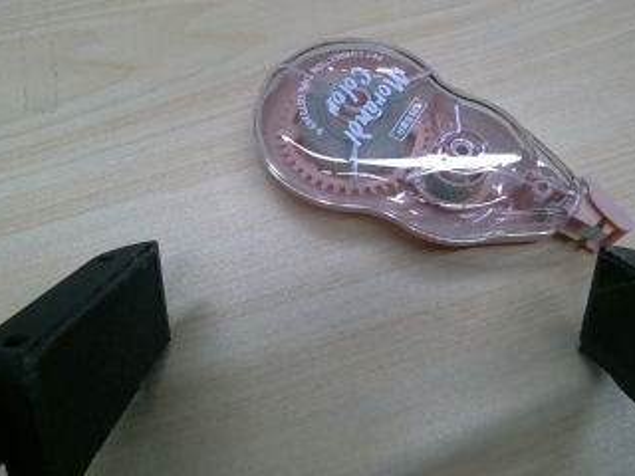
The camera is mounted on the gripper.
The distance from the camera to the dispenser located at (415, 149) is 4.1 inches.
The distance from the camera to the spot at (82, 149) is 5.0 inches.
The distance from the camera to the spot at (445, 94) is 4.3 inches.
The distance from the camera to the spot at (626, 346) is 2.9 inches.
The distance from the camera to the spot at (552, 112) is 4.9 inches.
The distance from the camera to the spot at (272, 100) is 4.5 inches.
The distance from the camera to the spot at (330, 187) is 4.2 inches.
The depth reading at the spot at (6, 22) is 5.9 inches.
